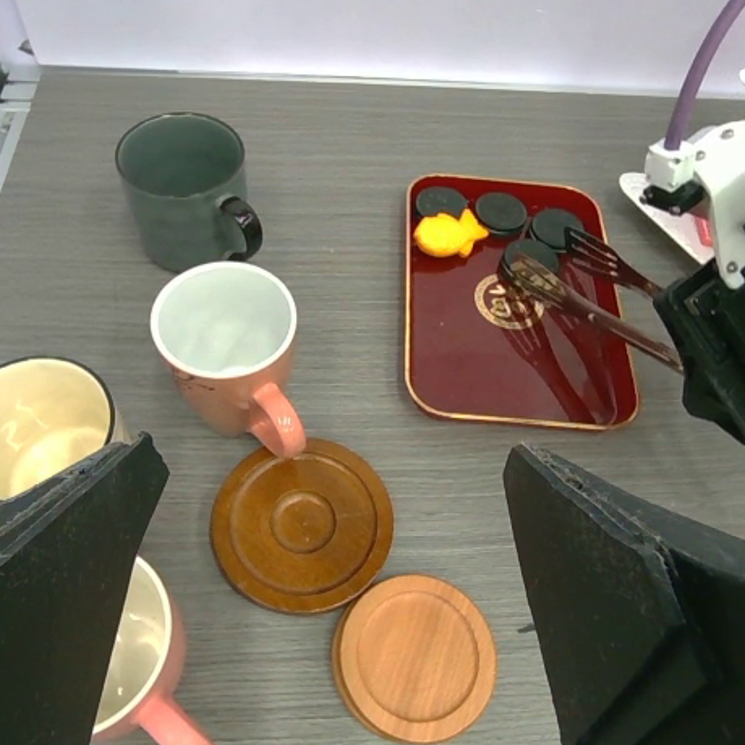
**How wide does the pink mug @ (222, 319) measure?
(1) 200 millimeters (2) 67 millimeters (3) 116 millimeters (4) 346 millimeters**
2

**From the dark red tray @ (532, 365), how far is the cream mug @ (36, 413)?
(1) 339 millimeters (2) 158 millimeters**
1

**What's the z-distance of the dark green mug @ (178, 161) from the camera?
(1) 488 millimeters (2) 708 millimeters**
1

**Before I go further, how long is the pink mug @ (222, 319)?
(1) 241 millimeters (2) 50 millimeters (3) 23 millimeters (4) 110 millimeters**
4

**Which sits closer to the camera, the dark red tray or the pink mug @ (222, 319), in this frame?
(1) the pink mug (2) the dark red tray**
1

